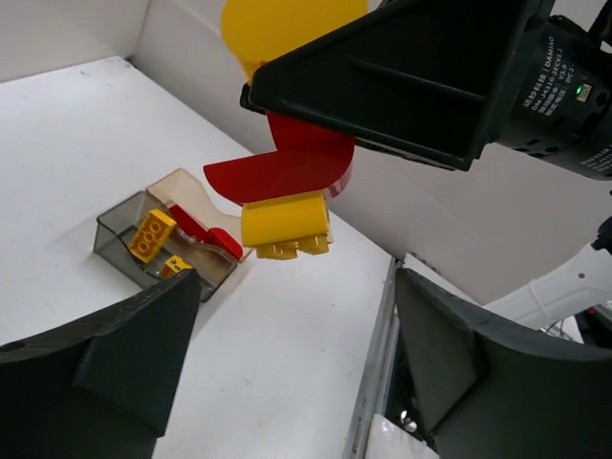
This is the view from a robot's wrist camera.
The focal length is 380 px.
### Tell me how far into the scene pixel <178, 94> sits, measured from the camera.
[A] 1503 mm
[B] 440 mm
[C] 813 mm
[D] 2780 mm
[C]

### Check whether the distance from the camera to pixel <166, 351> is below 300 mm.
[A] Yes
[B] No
[A]

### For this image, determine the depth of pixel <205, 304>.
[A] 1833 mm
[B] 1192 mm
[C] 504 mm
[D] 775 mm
[C]

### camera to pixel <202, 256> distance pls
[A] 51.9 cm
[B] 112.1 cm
[A]

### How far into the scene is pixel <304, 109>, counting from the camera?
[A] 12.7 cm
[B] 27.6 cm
[A]

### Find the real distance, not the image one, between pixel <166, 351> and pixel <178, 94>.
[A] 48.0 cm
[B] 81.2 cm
[B]

